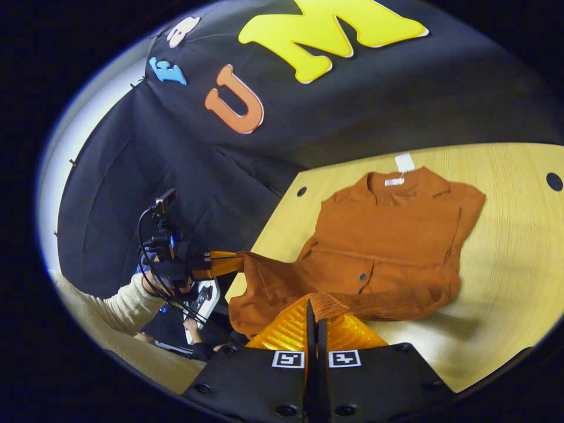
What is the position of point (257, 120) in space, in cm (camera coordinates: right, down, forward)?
(-9.9, -35.3, 57.8)

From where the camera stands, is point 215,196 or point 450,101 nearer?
point 450,101

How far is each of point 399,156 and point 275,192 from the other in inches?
29.84

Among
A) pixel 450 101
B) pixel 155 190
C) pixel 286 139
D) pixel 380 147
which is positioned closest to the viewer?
pixel 450 101

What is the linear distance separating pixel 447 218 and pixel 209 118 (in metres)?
0.890

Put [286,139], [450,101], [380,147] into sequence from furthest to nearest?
[286,139], [380,147], [450,101]

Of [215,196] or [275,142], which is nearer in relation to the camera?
[275,142]

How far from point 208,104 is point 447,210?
85.0cm

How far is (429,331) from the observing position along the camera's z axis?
0.165m

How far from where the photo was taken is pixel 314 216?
610mm

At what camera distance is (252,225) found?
124.4 cm

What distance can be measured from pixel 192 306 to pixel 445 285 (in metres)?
1.294

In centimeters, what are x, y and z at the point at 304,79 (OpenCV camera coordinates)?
(3.3, -35.7, 34.3)

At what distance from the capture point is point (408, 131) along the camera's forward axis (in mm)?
369

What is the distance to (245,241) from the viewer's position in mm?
1312

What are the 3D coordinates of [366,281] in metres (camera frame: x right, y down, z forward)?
(0.157, 0.155, 0.313)

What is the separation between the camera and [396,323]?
0.218m

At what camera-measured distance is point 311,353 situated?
0.209ft

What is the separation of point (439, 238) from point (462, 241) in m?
0.045

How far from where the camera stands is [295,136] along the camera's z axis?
58.8cm

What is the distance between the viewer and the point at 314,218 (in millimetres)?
596

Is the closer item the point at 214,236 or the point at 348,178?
the point at 348,178

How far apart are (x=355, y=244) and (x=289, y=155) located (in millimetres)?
512
